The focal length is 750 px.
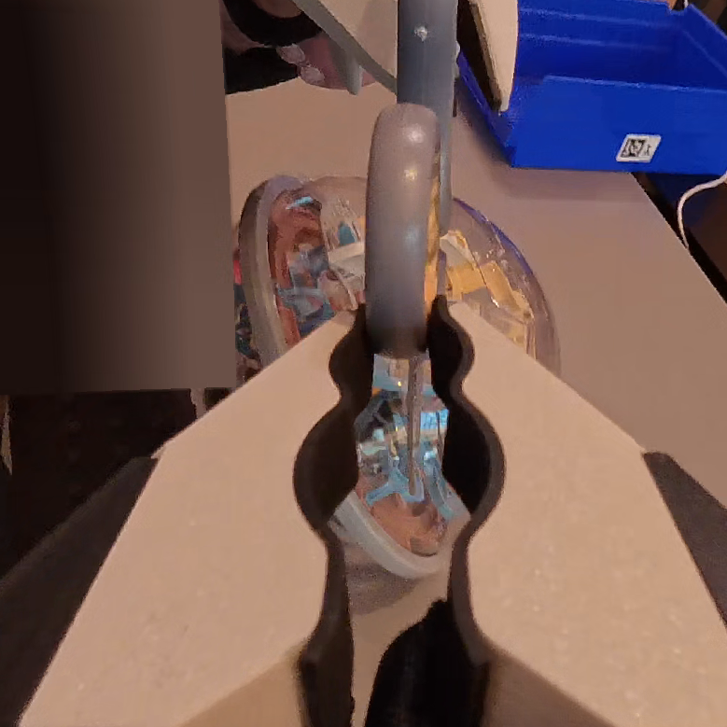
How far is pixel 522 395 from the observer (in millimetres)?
104

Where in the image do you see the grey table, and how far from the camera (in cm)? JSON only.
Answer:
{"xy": [619, 319], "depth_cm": 62.3}

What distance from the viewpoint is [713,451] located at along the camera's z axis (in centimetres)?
53.6

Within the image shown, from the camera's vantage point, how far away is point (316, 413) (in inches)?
3.98

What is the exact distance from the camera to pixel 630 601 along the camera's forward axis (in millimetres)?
73

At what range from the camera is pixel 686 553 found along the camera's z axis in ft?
0.256

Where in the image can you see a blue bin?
(619, 76)

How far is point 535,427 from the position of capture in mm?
98
